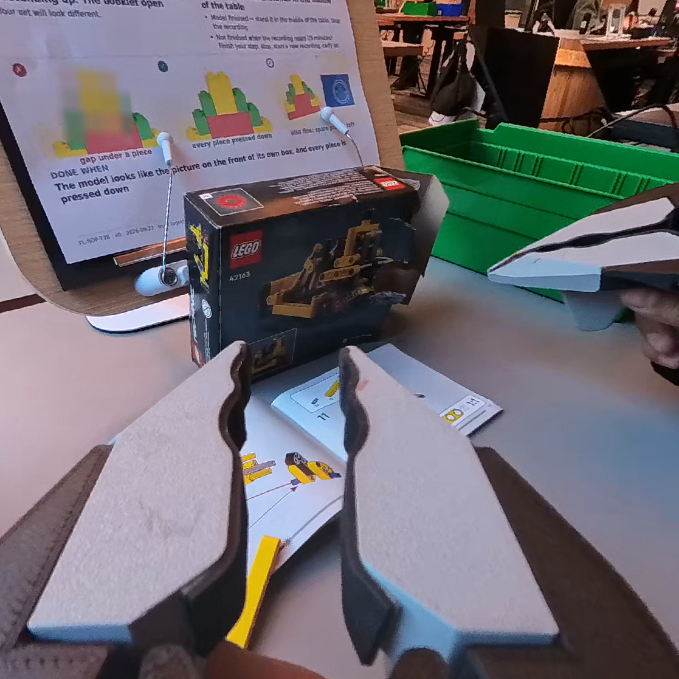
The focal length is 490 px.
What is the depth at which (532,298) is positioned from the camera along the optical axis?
1.609 feet

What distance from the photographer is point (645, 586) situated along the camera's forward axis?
23.5cm

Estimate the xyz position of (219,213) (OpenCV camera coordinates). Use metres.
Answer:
(-0.065, -0.065, 0.264)

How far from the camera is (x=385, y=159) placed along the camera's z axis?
0.465 metres

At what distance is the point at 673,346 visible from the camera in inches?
12.62

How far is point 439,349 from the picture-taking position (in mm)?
398

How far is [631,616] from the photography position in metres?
0.065

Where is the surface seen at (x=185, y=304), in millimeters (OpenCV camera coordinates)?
(-134, -28, 416)

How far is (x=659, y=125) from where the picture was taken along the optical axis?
81.9 centimetres

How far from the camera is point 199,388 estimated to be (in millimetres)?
108

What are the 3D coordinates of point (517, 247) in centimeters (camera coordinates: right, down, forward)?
(16.3, -8.3, 48.9)

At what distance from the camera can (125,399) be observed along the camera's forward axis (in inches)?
12.32

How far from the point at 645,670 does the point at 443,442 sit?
0.046 meters
